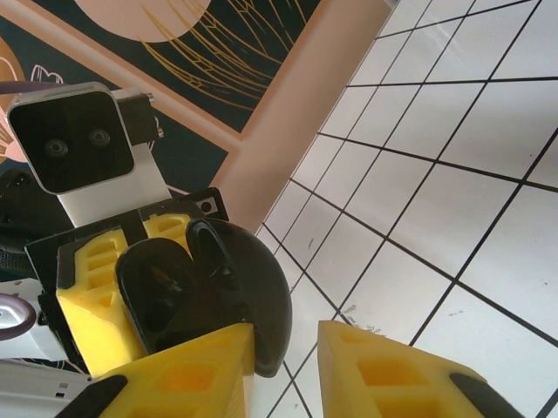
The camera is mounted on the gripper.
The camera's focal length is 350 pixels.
The distance between the lens and pixel (252, 178) is 70 cm.
The distance between the lens and pixel (403, 147) is 43 cm.
The distance between the lens and pixel (295, 385) is 40 cm.
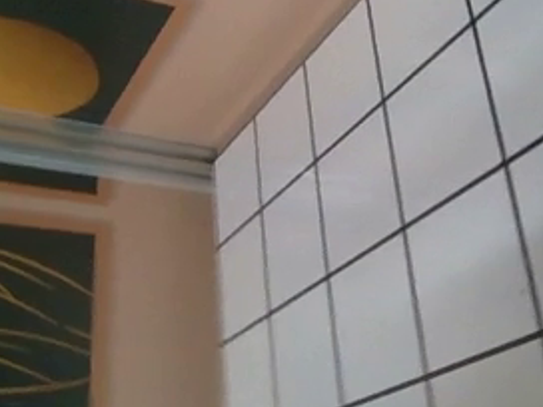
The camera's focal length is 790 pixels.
The distance between the lens and pixel (538, 72) is 43 cm.
The distance between the lens and pixel (20, 228) is 80 cm.
The distance between the lens and pixel (242, 24) is 70 cm.
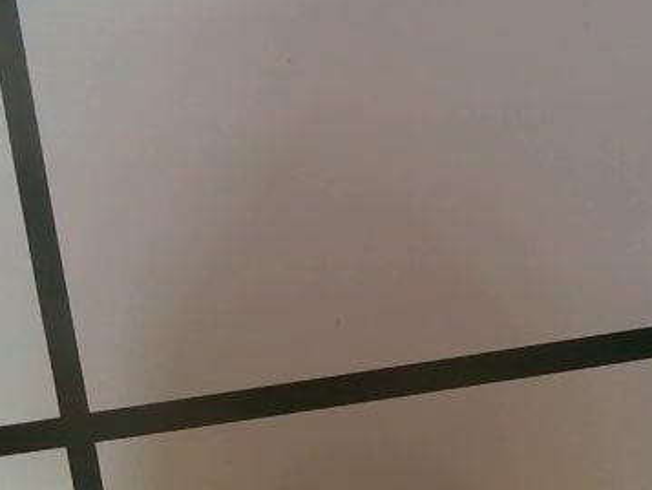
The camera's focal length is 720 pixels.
The distance between the lens and pixel (48, 85) is 9 cm.
The distance between the lens and pixel (368, 298) is 9 cm.
The distance between the lens and pixel (550, 108) is 9 cm.
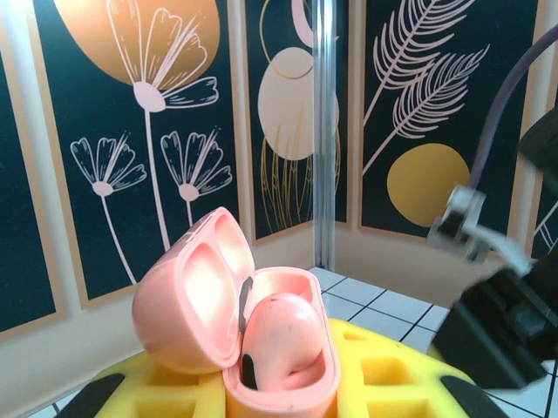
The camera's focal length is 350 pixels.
The distance between the lens and pixel (222, 195) is 68 cm.
The distance between the lens and pixel (113, 375) is 7 cm.
The distance between the lens and pixel (486, 220) is 67 cm.
